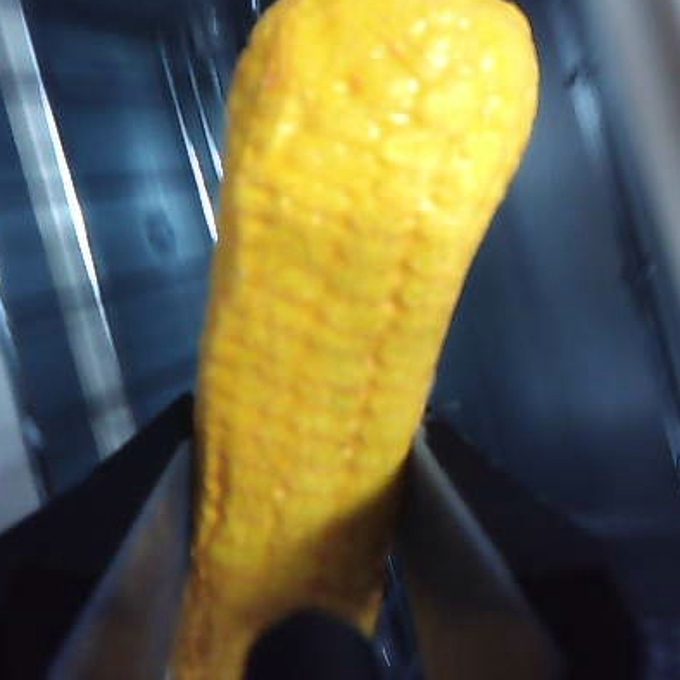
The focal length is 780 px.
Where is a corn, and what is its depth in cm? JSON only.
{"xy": [382, 102], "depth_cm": 8.7}
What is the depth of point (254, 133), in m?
0.092
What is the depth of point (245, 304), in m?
0.097
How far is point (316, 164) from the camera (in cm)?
8.9
